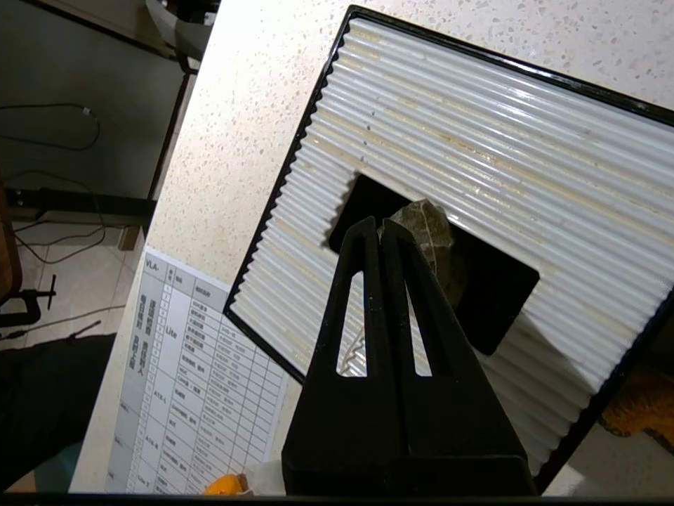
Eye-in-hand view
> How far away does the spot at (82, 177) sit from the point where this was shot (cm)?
~161cm
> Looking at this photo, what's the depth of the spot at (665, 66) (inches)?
~9in
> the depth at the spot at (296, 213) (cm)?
~18cm
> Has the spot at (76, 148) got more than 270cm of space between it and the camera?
no
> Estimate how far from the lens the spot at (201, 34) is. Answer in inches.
~51in
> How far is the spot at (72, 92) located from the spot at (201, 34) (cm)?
~51cm
